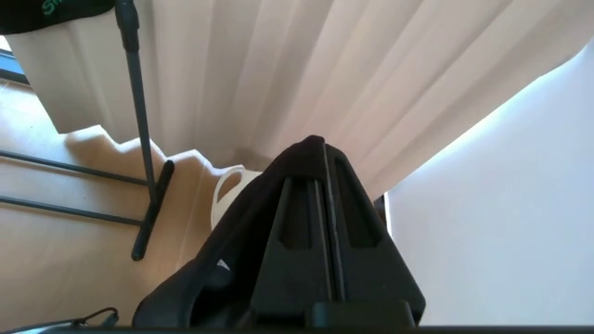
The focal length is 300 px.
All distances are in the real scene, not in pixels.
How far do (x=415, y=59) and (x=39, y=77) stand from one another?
1131 mm

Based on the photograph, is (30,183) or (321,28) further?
(30,183)

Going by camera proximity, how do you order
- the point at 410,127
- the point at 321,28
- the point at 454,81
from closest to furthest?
the point at 321,28
the point at 454,81
the point at 410,127

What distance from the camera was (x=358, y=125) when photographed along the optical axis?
1.045 m

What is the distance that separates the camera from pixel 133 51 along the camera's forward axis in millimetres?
556

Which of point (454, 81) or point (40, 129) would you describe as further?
point (40, 129)

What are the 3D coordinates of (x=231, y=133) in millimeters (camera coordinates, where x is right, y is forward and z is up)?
(-249, 1131, 131)

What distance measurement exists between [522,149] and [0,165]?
1706mm

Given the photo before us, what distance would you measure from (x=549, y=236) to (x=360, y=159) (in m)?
0.649

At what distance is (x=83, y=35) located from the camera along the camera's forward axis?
800 millimetres

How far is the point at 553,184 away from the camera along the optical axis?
0.706 m

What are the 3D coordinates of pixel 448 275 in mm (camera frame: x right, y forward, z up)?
(480, 956, -341)

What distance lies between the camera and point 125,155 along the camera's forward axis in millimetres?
1248

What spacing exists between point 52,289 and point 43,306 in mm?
51

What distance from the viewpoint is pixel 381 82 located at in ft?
2.875

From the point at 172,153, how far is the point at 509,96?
48.02 inches

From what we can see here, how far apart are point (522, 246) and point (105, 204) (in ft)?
4.384

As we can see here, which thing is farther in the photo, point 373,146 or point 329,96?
point 373,146

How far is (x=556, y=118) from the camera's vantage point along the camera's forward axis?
73.5 cm

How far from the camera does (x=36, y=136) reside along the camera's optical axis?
3.828 feet

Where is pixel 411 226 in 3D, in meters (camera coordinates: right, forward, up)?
(0.450, 1.192, -0.233)

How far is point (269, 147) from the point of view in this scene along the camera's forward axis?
3.804 feet

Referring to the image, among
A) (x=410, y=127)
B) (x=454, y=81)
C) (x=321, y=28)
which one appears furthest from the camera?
(x=410, y=127)
